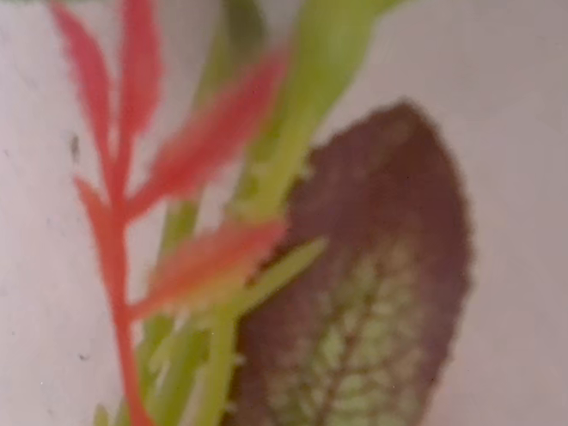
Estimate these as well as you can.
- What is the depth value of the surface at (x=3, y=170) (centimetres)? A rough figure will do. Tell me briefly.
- Around 9 centimetres.
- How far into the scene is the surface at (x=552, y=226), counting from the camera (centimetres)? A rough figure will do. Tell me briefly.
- It's about 8 centimetres away.
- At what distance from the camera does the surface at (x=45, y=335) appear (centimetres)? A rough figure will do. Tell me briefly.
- Somewhere near 9 centimetres.
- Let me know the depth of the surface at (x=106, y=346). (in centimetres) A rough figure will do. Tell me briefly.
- It's about 9 centimetres away.
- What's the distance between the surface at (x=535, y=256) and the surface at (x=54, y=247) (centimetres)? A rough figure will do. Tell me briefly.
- I get 7 centimetres.
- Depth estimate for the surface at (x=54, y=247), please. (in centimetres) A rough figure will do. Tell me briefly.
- I'd say 9 centimetres.
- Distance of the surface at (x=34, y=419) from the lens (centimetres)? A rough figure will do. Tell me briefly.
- The surface at (x=34, y=419) sits about 9 centimetres away.
